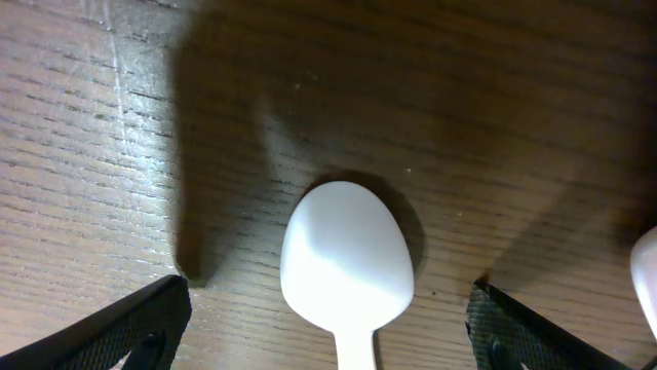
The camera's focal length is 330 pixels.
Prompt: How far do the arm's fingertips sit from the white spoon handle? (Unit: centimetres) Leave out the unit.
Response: 2.8

